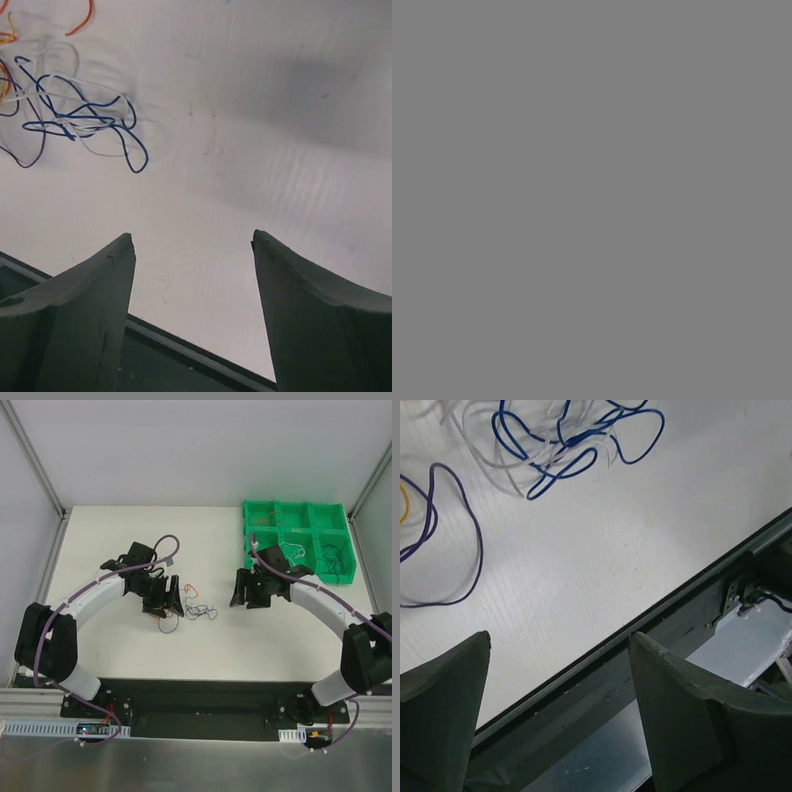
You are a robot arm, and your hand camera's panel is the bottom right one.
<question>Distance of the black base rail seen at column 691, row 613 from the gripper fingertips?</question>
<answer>Approximately 329 millimetres.</answer>
